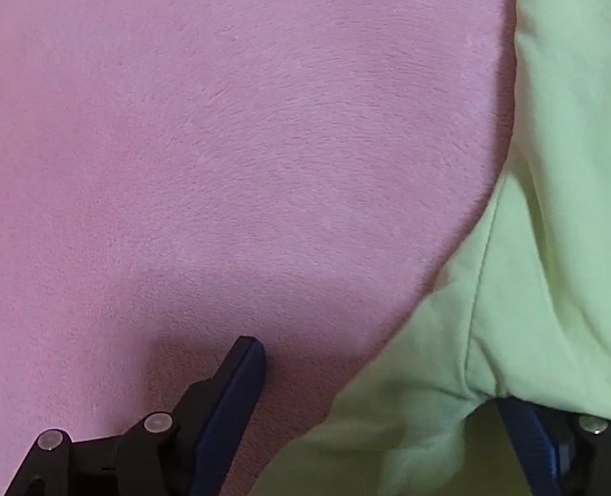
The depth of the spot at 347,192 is 11.7 centimeters.
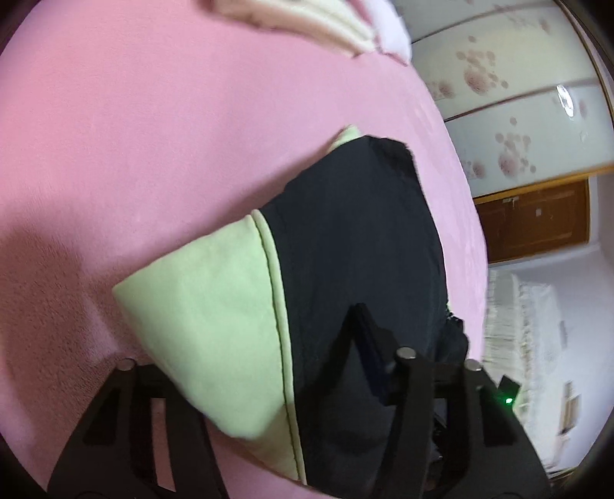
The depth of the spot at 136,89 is 8.4 centimeters.
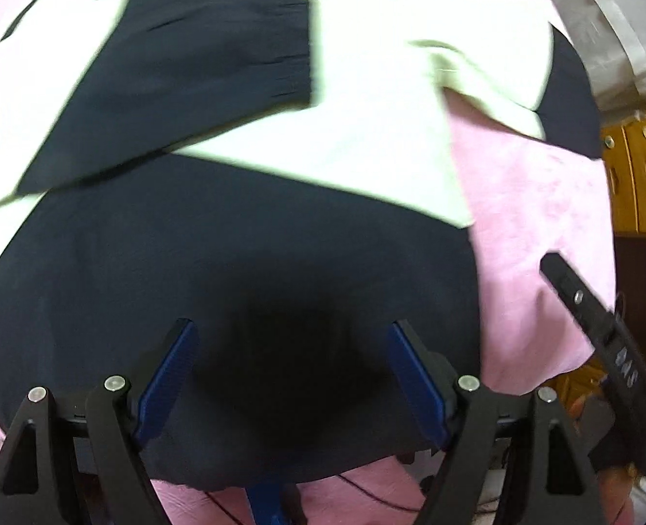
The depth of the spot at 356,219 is 18.5 centimeters.
